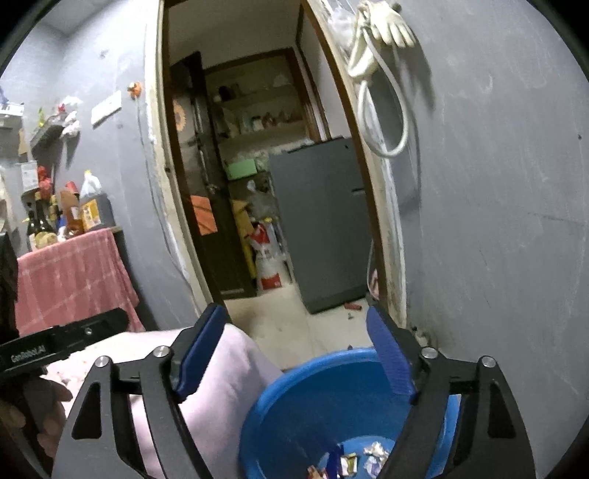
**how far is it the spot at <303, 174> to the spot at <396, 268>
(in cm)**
59.4

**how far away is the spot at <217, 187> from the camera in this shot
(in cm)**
148.3

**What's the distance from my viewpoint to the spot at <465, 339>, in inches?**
20.7

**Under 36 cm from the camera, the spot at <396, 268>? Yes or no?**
No

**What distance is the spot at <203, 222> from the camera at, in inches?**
59.5

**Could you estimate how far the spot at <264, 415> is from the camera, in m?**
0.253

